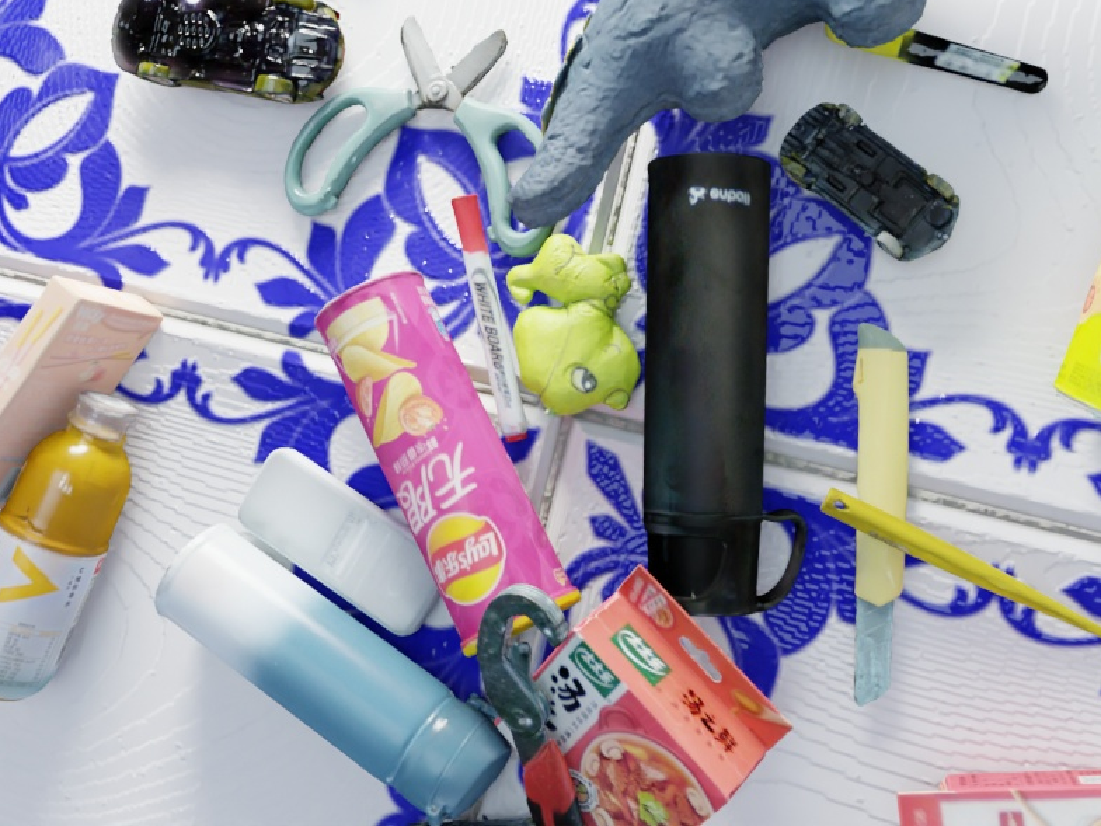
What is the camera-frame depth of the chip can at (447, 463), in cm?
72.7
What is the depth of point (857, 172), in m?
0.69
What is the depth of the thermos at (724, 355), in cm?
70.1
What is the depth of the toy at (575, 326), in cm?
73.7
